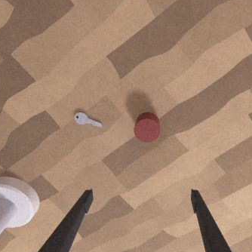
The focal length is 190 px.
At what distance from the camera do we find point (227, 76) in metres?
0.236

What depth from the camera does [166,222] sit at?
35.3cm

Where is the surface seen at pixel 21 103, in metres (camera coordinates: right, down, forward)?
(-0.141, -0.033, 0.296)

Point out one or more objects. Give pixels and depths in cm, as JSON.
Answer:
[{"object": "cylinder", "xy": [147, 127], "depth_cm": 25.6}, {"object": "key", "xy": [86, 119], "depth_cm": 28.8}]

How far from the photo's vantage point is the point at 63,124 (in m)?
0.301

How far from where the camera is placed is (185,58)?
23.6cm

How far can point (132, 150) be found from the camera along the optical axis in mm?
302

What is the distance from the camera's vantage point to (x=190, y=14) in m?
0.215

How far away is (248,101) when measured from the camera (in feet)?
0.802

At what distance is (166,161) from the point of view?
302 millimetres

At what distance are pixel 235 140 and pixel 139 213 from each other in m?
0.206

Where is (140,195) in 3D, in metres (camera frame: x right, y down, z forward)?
(0.026, 0.117, 0.336)
